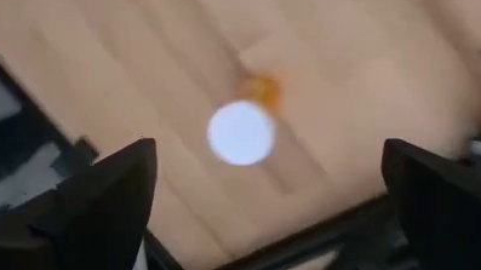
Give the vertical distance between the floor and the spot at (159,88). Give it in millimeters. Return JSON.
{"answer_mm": 0}

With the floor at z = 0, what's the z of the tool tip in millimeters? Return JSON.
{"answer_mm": 195}

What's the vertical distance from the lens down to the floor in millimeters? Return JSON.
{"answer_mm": 290}

